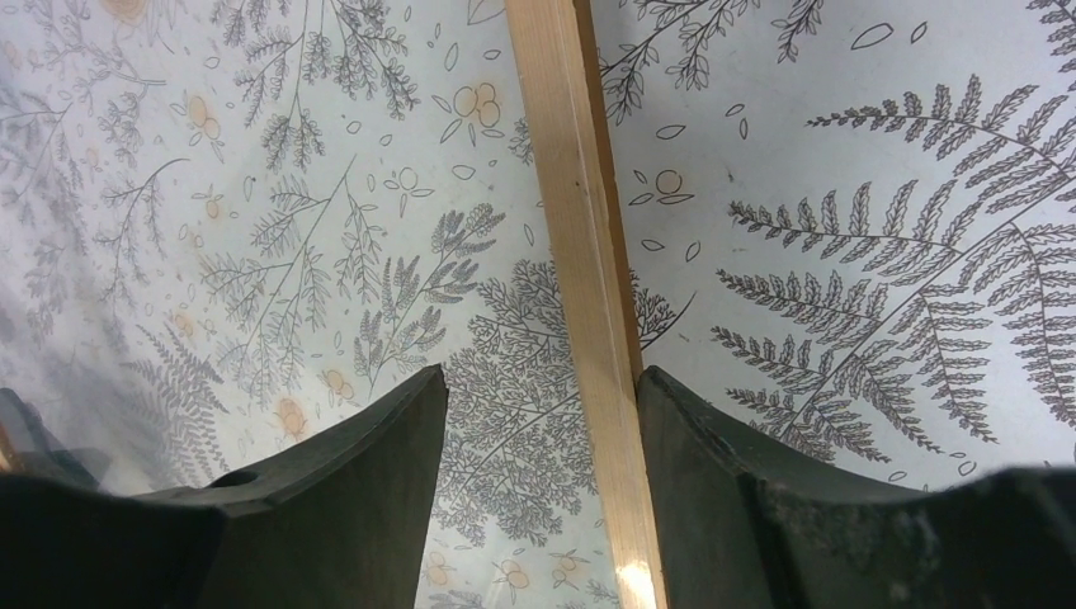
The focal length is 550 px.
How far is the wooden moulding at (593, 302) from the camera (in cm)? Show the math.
True size ≈ 1.9 cm
Edge pixels: (564, 308), (631, 295)
Apparent size = √((631 - 564)² + (308 - 295)²) = 68 px
Depth = focal length · true size / apparent size = 550 · 1.9 / 68 = 15.4 cm
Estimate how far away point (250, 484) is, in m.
0.070
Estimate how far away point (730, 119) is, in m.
0.147
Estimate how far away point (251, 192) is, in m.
0.235
